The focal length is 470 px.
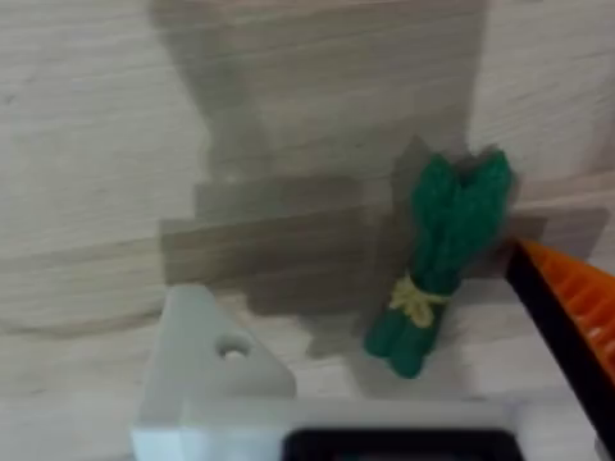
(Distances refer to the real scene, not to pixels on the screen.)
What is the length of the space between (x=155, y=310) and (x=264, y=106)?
0.326ft

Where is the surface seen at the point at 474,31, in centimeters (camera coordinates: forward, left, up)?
(14.9, -5.3, 6.3)

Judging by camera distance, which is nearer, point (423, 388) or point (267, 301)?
point (267, 301)

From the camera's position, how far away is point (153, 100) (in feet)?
0.487

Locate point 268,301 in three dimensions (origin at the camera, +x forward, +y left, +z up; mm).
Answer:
(202, 17, -31)

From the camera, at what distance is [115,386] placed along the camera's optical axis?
0.721 feet

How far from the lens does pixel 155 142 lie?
15.6cm

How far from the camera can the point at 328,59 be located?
0.149 m

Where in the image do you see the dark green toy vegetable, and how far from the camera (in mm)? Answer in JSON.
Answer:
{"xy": [441, 258], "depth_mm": 171}

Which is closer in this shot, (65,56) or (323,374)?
(65,56)

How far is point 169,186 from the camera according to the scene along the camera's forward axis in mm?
165

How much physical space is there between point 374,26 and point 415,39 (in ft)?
0.046

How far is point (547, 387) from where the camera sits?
0.866 ft

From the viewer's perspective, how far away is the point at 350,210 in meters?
0.180

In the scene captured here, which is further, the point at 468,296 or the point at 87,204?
the point at 468,296

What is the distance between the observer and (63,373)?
21.1 centimetres

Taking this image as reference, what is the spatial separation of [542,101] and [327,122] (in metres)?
0.076
